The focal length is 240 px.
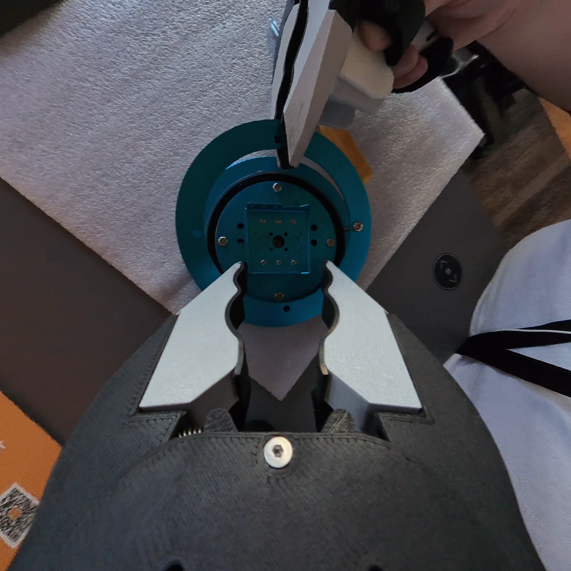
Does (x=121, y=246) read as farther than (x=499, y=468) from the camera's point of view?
Yes

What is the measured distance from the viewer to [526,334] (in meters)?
0.174

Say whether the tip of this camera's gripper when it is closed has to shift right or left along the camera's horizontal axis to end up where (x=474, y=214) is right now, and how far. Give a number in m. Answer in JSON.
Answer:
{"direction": "right", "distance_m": 0.185}

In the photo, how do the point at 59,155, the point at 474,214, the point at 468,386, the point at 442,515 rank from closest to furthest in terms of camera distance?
1. the point at 442,515
2. the point at 59,155
3. the point at 468,386
4. the point at 474,214

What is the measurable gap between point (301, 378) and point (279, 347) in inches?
1.20

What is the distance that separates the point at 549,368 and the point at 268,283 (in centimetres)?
18.7

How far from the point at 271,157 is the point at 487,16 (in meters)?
0.164

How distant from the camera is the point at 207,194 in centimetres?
14.2

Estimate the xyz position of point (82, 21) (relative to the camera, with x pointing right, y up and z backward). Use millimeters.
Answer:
(-130, 169, -154)

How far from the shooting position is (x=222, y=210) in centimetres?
14.7

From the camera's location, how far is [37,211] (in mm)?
147

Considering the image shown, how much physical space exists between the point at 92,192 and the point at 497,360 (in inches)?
12.25

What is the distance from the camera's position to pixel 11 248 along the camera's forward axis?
0.143 metres

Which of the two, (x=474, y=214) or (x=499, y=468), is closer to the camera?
(x=499, y=468)

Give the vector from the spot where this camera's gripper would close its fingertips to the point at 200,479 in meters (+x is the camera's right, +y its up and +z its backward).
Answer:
(-0.016, -0.052, 0.106)

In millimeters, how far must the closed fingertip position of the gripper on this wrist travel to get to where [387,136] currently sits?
155

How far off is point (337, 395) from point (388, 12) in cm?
16.9

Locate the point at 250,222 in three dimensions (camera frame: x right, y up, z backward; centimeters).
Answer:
(-2.2, 3.9, -15.1)

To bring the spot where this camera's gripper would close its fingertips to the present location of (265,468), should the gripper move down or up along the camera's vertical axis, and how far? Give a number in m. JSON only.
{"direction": "down", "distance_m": 0.051}

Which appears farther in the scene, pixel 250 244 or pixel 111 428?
pixel 250 244

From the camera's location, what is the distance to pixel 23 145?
14.5cm

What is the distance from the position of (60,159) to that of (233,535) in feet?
0.686

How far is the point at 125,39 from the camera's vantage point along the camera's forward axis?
0.160 metres

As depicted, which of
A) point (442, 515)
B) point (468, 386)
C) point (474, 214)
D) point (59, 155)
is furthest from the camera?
point (474, 214)

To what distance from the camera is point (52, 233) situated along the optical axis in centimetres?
14.8

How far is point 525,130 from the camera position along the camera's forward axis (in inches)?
49.50

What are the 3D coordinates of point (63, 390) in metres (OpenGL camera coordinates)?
(-0.137, -0.064, -0.148)
